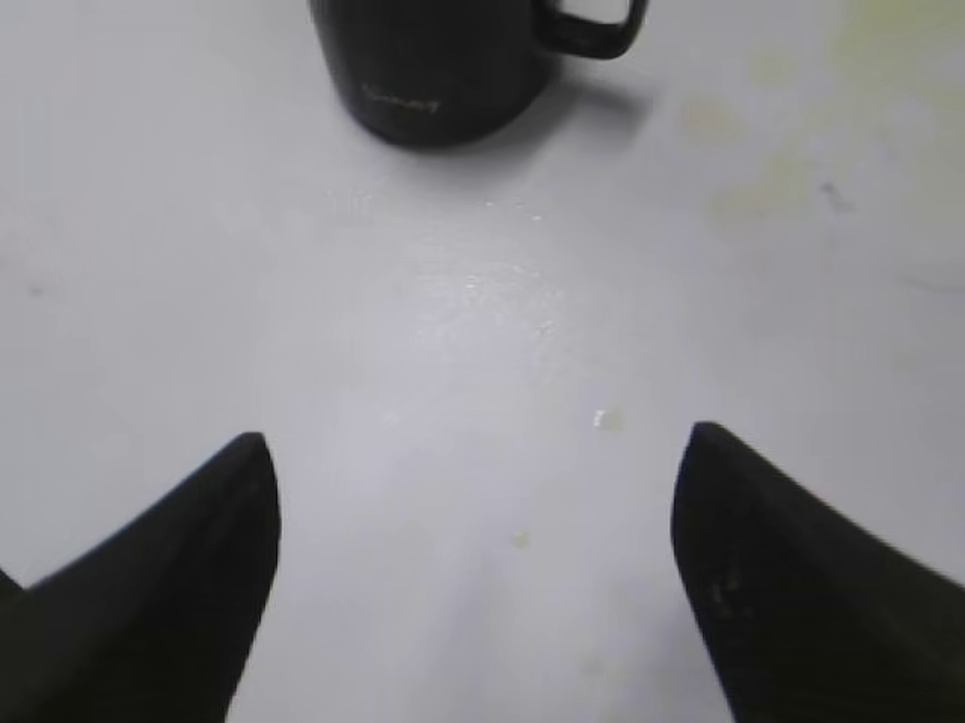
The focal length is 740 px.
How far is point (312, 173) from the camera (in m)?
0.274
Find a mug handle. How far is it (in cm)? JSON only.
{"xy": [561, 30], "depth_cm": 24.4}
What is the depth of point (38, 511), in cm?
24.7
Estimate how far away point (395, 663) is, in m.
0.226
